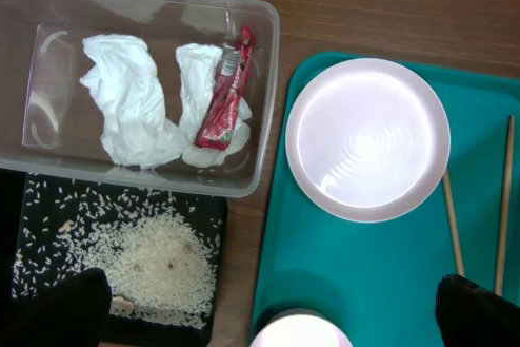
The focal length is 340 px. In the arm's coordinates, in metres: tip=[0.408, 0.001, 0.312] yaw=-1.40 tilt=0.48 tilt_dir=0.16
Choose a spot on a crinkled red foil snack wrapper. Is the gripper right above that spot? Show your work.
Crinkled red foil snack wrapper: pixel (223, 101)
Where the gripper would land: (273, 203)
Offset right in the image ≈ -0.053 m
Offset up in the image ≈ 0.111 m
Image right, in the arm's axes = (cos(yaw), sin(yaw)) = (cos(-1.40), sin(-1.40)) = (0.170, -0.985)
Image up, in the arm's axes = (-sin(yaw), cos(yaw)) = (0.985, 0.170)
Move = offset right × image right + offset up × image up = -0.053 × (0.170, -0.985) + 0.111 × (0.985, 0.170) = (0.100, 0.071) m
New position = tip + move = (0.408, 0.001) + (0.100, 0.071) = (0.508, 0.072) m
Distance to move = √(0.100² + 0.071²) = 0.123 m
Lined up (within 0.02 m)? 0.123 ≥ 0.02, so no
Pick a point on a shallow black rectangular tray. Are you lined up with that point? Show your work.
Shallow black rectangular tray: pixel (0, 251)
Where the gripper would land: (273, 203)
Offset right in the image ≈ -0.315 m
Offset up in the image ≈ -0.058 m
Image right, in the arm's axes = (cos(yaw), sin(yaw)) = (cos(-1.40), sin(-1.40)) = (0.170, -0.985)
Image up, in the arm's axes = (-sin(yaw), cos(yaw)) = (0.985, 0.170)
Move = offset right × image right + offset up × image up = -0.315 × (0.170, -0.985) + (-0.058) × (0.985, 0.170) = (-0.111, 0.300) m
New position = tip + move = (0.408, 0.001) + (-0.111, 0.300) = (0.297, 0.301) m
Distance to move = √((-0.111)² + 0.300²) = 0.320 m
Lined up (within 0.02 m)? 0.320 ≥ 0.02, so no
